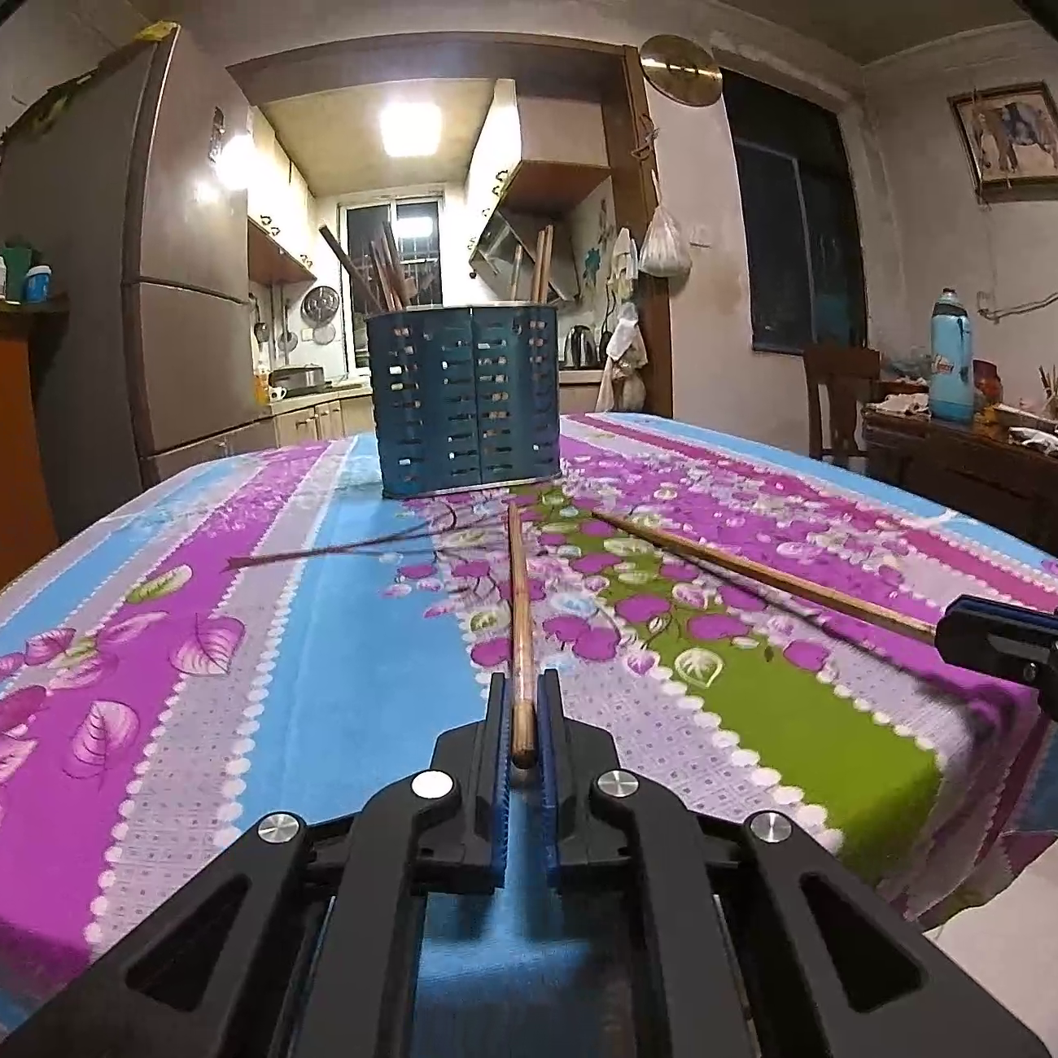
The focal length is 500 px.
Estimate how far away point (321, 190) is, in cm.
262.9
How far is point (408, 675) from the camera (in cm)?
15.7
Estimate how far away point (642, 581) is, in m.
0.213
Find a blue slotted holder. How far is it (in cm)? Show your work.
Location: (469, 400)
Edges: (373, 406), (558, 391)
Size in pixels = sqrt((558 - 373)^2 + (406 - 391)^2) = 186 px
True size: about 14.0 cm
Distance from the camera = focal length * true size / size in pixels = 500 * 14.0 / 186 = 37.6 cm
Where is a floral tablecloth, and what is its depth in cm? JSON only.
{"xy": [115, 651], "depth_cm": 16.8}
